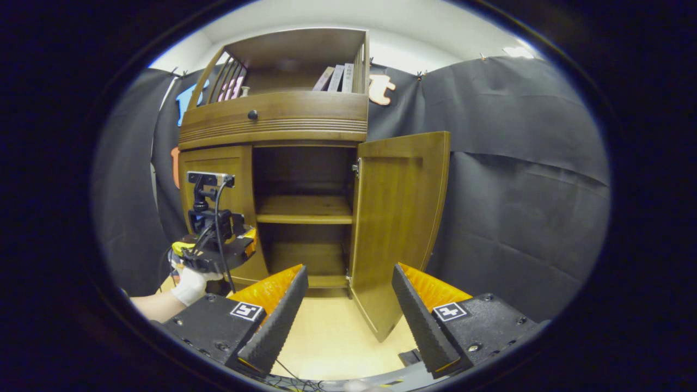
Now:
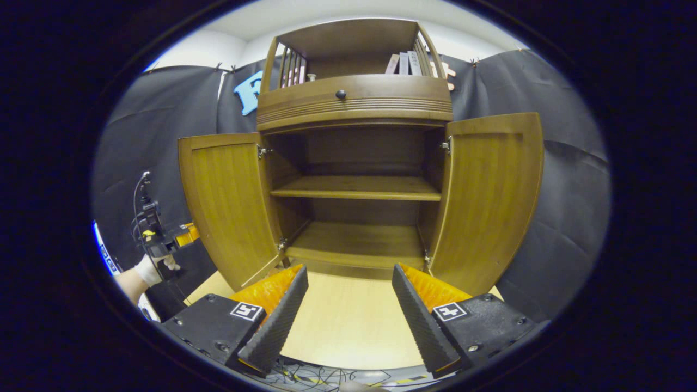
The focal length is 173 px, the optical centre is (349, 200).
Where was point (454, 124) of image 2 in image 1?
[363, 145]
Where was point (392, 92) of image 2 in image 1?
[306, 111]
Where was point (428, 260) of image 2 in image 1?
[349, 279]
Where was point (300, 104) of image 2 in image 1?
[217, 124]
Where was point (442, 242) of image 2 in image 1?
[357, 262]
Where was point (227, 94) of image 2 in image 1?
[170, 102]
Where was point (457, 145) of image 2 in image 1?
[364, 168]
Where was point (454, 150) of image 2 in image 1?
[362, 173]
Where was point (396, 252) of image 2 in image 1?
[318, 271]
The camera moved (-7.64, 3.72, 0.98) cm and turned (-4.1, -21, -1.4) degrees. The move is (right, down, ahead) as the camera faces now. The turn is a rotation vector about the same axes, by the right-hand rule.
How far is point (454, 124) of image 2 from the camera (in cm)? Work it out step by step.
Match in image 1: (363, 145)
Lens distortion: too large to triangulate
Depth: about 31.0 cm
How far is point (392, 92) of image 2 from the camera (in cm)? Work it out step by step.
Match in image 1: (306, 111)
Lens distortion: too large to triangulate
Depth: about 35.2 cm
